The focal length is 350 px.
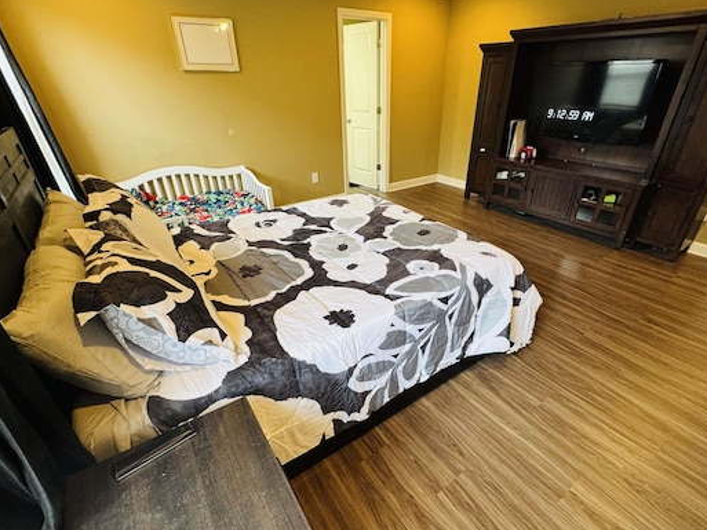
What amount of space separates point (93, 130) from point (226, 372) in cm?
294

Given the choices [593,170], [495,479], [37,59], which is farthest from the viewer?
[593,170]

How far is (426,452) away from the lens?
1488mm

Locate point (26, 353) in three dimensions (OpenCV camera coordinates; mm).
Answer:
(-771, 213, 864)

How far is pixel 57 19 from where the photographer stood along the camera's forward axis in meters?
2.77

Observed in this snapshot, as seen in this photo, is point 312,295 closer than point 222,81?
Yes

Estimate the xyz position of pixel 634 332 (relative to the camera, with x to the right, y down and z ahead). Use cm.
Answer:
(183, 44, 214)

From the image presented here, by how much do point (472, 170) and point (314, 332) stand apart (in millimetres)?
3779

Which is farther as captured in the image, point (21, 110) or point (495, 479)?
point (21, 110)

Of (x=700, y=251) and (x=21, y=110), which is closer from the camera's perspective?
(x=21, y=110)

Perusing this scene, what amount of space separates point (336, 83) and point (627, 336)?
370 cm

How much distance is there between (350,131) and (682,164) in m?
3.85

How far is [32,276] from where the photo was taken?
1.06 metres

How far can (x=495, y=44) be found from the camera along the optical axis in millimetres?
3781

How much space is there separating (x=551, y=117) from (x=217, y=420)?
4089 mm

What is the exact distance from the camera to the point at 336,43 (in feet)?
12.8

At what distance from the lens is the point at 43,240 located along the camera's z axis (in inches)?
51.2

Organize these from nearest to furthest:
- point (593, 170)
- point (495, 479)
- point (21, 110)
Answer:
1. point (495, 479)
2. point (21, 110)
3. point (593, 170)

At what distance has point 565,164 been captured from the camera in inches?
139

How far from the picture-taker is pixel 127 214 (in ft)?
5.56

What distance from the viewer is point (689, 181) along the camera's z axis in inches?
108

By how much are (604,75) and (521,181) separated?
44.1 inches

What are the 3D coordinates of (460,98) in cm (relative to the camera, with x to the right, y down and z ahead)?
(148, -226, 478)
